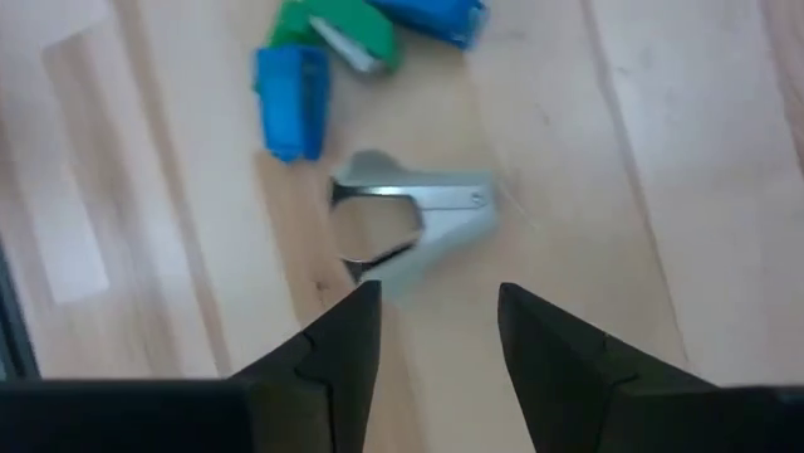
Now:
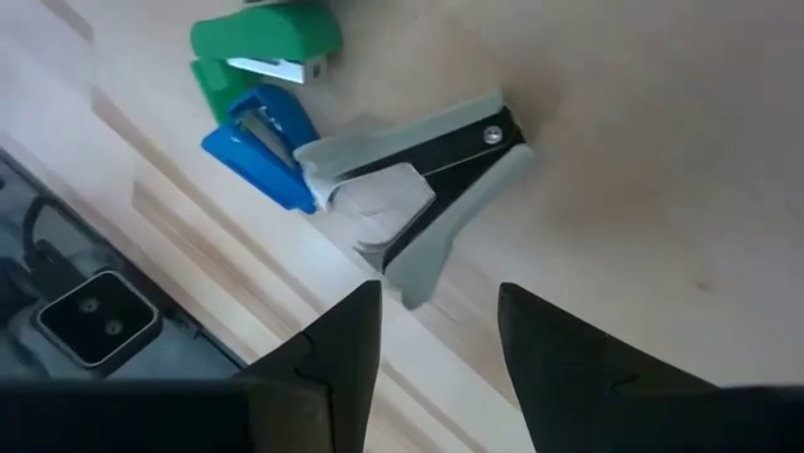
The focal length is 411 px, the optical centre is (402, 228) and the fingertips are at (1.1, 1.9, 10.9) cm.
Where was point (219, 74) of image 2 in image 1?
[299, 21]
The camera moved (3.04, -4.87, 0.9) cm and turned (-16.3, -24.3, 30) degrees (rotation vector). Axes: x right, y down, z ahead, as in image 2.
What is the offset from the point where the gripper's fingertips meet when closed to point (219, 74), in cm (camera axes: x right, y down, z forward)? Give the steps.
In image 1: (299, 21)
Lens distortion: small
Without the rotation = (299, 21) rotated by (16.3, 24.3, -30) degrees = (334, -78)
Shift in y = -78 - 74 = -152 px
Pixels from centre = -78 - 228 = -306 px
Depth = (focal length * move down - pixels from centre * move ahead) / shift = (411 * (-4.87) - (-306) * 0.9) / (-152) = (-2001.57 - (-275.4)) / (-152) = -1726.17 / (-152) = 11.4 cm
Right of the camera = (x - centre x) * depth / focal length = (219 - 402) * 11.4 / 411 = -5.1 cm
Down from the camera = (y - centre y) * depth / focal length = (74 - 228) * 11.4 / 411 = -4.3 cm
Offset = (right, down, depth) - fingertips = (-5.1, -4.3, 11.4) - (1.1, 1.9, 10.9) = (-6.2, -6.2, 0.5) cm
Would closing now pinch that exact spot? no
